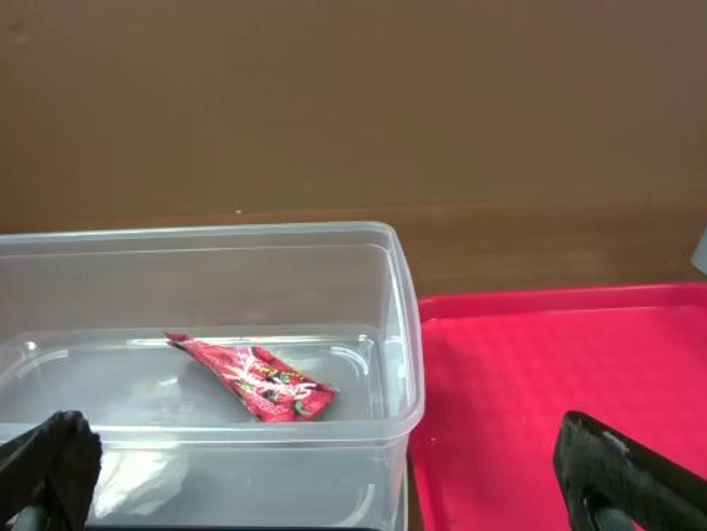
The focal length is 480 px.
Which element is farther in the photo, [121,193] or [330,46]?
[121,193]

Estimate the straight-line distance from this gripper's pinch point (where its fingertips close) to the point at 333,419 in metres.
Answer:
0.223

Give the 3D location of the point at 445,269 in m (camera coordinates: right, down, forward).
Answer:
(0.090, 0.004, 0.480)

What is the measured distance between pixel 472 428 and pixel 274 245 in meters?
0.178

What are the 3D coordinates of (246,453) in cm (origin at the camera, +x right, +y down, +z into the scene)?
(-4.2, 7.3, 18.3)

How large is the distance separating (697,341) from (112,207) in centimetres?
62.9

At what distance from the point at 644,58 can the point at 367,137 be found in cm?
32.2

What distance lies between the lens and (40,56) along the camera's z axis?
512mm

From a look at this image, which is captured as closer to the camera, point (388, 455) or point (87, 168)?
point (388, 455)

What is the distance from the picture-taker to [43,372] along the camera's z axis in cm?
35.5

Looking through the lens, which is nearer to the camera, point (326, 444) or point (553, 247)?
point (326, 444)

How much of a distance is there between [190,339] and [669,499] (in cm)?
34.3

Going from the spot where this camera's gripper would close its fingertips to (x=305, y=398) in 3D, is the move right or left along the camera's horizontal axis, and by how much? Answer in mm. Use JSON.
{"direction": "left", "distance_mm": 26}

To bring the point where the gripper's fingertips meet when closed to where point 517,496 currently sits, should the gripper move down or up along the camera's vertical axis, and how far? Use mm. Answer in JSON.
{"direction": "down", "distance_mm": 92}

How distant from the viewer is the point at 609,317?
15.65 inches

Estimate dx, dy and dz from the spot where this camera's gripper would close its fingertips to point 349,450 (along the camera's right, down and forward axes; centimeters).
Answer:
(0.4, 3.7, 8.9)

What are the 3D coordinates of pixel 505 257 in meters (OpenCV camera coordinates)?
(0.155, -0.008, 0.496)

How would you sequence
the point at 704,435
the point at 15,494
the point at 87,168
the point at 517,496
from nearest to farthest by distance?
1. the point at 15,494
2. the point at 517,496
3. the point at 704,435
4. the point at 87,168

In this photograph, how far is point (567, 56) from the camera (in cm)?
54.5

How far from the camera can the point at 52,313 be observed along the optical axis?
37.5cm

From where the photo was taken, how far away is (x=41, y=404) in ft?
1.071

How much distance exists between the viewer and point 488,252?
0.506 meters

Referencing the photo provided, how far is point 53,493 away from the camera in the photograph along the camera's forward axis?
3.11 inches

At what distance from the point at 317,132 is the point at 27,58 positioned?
33.4 cm

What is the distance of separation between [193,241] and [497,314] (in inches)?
9.83

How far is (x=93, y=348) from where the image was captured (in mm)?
378

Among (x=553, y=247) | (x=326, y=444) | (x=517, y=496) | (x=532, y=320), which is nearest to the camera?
(x=326, y=444)
